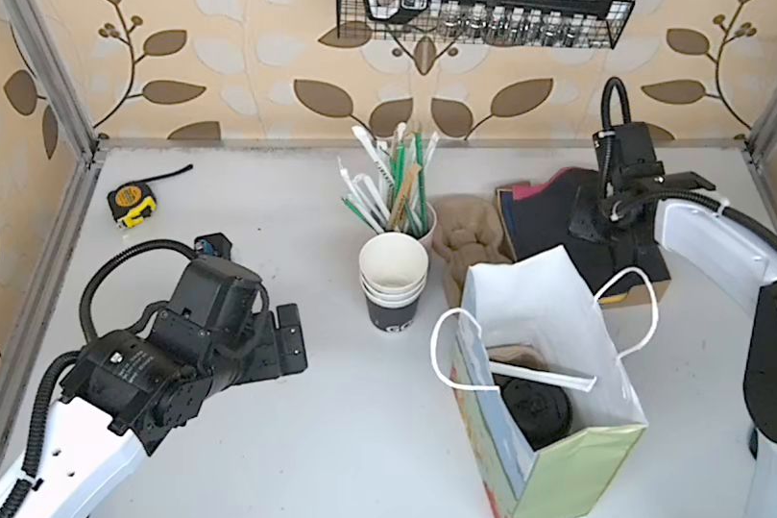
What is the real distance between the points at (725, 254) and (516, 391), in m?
0.286
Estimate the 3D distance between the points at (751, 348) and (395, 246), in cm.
45.1
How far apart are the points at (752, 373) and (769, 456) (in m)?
0.077
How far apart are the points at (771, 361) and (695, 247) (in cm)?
14.4
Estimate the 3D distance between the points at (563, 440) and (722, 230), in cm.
23.7
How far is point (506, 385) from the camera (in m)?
0.808
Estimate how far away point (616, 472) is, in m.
0.726
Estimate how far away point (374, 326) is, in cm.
99.2
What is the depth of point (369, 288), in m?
0.902
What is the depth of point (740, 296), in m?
0.597
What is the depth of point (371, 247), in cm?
91.8
